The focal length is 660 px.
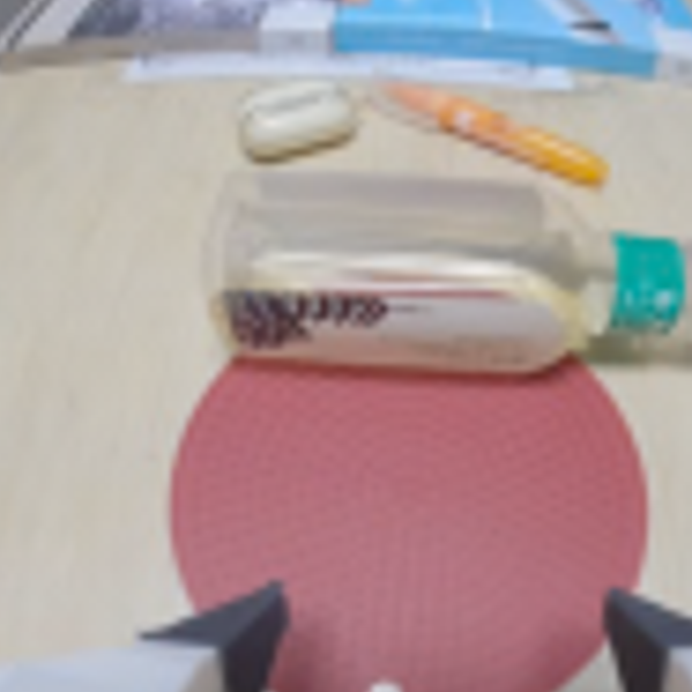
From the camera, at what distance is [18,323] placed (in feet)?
0.912

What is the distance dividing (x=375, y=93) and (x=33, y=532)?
279mm

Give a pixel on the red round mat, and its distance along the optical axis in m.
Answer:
(405, 509), 0.223 m

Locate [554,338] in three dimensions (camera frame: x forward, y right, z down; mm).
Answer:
(221, 73, -2)

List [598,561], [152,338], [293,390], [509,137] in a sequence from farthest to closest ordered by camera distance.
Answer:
[509,137], [152,338], [293,390], [598,561]

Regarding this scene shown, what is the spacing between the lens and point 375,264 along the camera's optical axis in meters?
0.214

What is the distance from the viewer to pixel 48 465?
9.41 inches

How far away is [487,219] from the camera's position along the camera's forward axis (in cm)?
22.1

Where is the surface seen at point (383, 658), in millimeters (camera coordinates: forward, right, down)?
(195, 9, 102)

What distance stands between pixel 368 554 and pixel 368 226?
112 millimetres

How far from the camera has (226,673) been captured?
0.340 ft

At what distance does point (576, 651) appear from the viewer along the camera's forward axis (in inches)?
7.48

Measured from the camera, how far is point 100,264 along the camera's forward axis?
0.970 feet

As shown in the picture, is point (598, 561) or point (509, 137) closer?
point (598, 561)

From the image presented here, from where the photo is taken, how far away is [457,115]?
12.74 inches

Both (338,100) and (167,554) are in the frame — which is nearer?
(167,554)

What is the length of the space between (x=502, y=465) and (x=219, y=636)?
14.5 cm

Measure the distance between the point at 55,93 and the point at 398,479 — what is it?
1.117 feet
